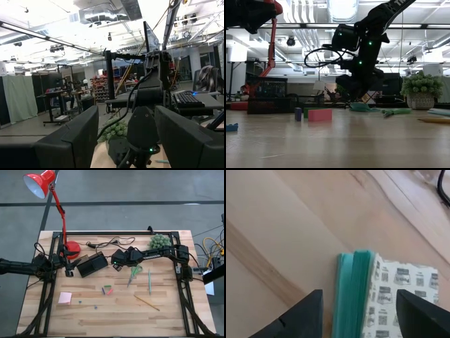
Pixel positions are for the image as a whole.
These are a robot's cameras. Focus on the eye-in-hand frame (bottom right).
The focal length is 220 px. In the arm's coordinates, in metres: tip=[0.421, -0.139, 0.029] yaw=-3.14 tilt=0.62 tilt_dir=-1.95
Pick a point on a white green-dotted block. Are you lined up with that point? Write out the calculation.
White green-dotted block: at (389, 308)
Going straight down, the gripper lands at: (351, 298)
Error right in the picture ≈ 0.029 m
Error up in the picture ≈ -0.006 m
Picture right, in the arm's axes = (cos(yaw), sin(yaw)) = (cos(-3.14), sin(-3.14)) = (-1.000, -0.002)
Picture up, in the arm's axes = (-sin(yaw), cos(yaw)) = (0.002, -1.000)
Move = error right × picture right + error up × picture up = 0.029 × (-1.000, -0.002) + (-0.006) × (0.002, -1.000) = (-0.029, 0.006) m
Target = tip + move = (0.421, -0.139) + (-0.029, 0.006) = (0.392, -0.133) m
Distance to move = √((-0.029)² + 0.006²) = 0.030 m
Lined up (within 0.02 m)? 0.030 ≥ 0.02, so no
